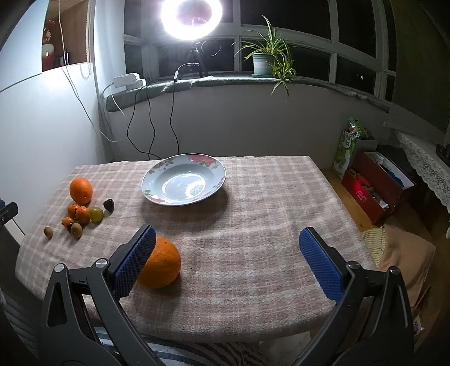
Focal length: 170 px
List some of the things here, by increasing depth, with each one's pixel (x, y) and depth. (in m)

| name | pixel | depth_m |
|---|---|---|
| orange fruit | [162, 267] | 0.175 |
| brown cloth | [245, 275] | 0.209 |
| orange fruit | [81, 214] | 0.263 |
| green grape | [95, 214] | 0.274 |
| orange fruit | [81, 190] | 0.302 |
| dark purple grape | [108, 204] | 0.304 |
| white floral plate | [181, 180] | 0.383 |
| potted spider plant | [272, 57] | 0.569 |
| white power adapter | [130, 79] | 0.579 |
| white power adapter | [140, 83] | 0.616 |

